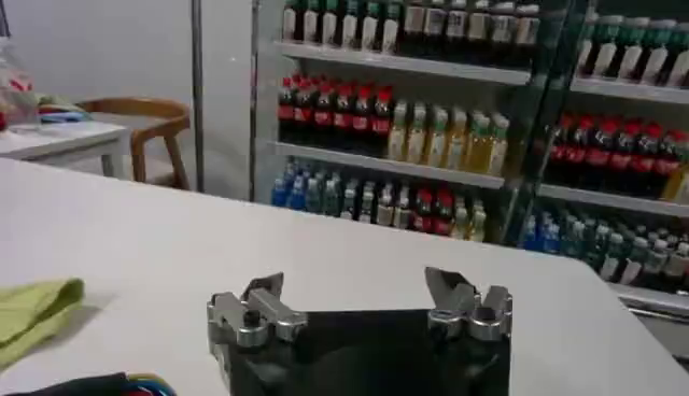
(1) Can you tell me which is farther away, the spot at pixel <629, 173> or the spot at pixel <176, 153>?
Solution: That's the spot at pixel <176, 153>.
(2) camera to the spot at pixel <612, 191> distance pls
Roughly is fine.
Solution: It's 1.2 m away.
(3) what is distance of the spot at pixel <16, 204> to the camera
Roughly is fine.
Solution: The spot at pixel <16, 204> sits about 0.6 m away.
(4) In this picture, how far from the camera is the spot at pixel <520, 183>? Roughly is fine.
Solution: Roughly 1.2 m.
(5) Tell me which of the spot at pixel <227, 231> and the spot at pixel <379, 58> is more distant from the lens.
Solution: The spot at pixel <379, 58> is further.
